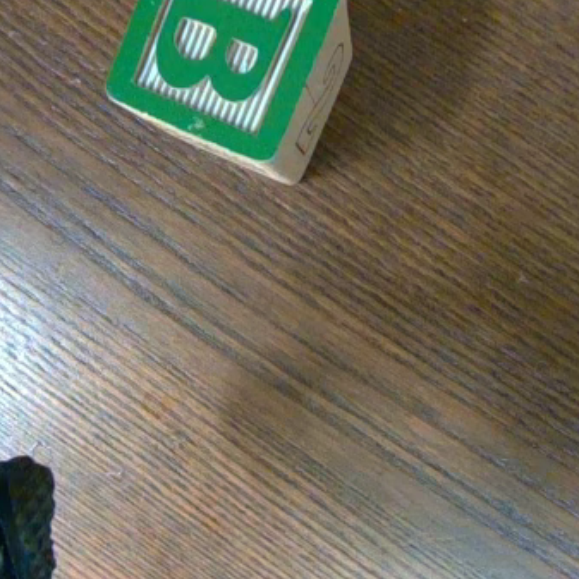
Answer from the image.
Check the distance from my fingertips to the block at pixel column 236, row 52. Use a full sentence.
Distance from the claw tips to the block at pixel column 236, row 52 is estimated at 2.9 in.
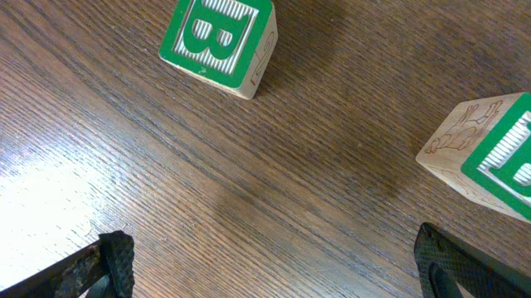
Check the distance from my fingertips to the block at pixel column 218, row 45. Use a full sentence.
Distance from the claw tips to the block at pixel column 218, row 45 is estimated at 2.8 in.
